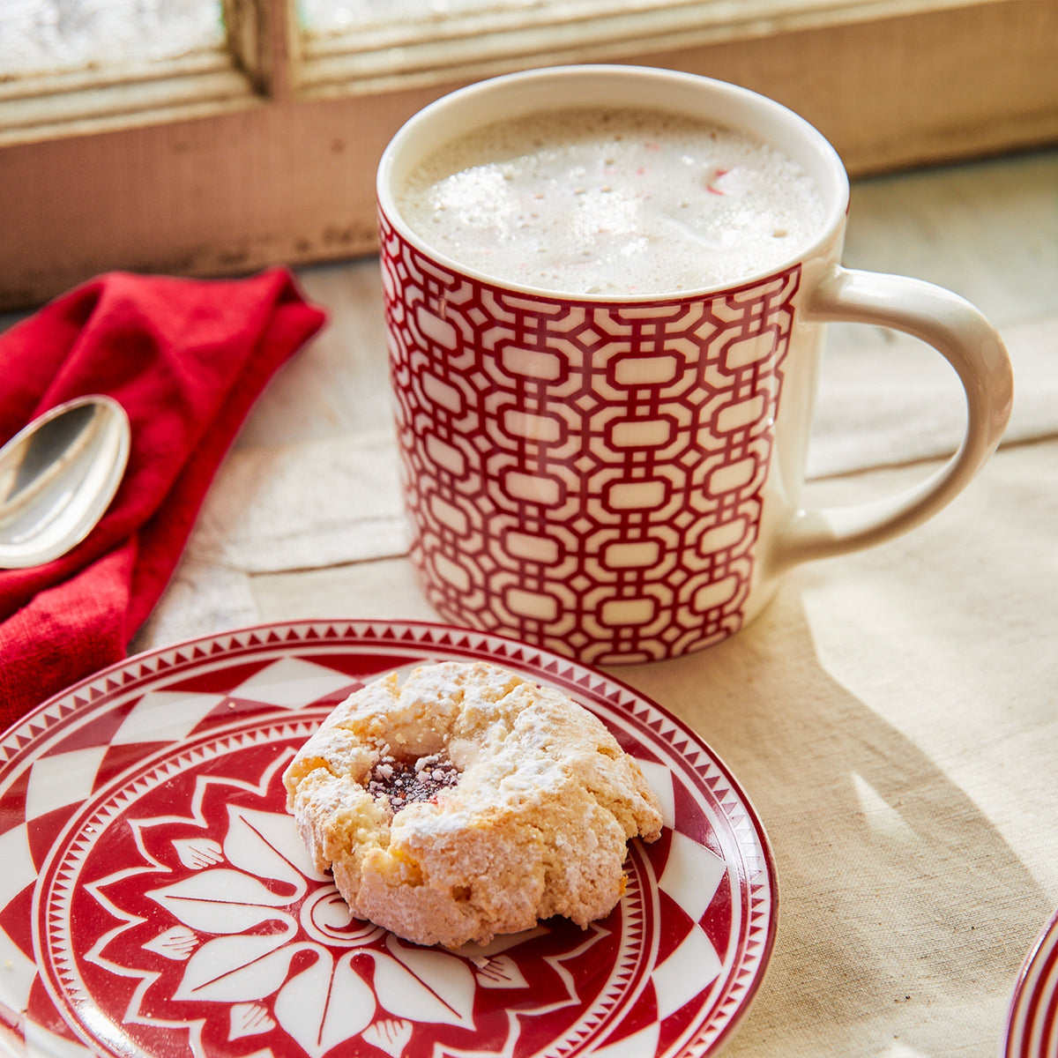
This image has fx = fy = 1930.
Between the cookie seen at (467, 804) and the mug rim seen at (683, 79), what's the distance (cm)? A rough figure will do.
16
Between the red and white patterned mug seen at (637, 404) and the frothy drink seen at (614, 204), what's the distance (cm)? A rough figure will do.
5
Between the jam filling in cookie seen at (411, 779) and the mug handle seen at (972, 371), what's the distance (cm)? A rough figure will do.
12
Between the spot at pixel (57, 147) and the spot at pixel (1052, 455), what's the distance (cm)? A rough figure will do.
25
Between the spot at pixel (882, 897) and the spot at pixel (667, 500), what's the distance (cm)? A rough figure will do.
8
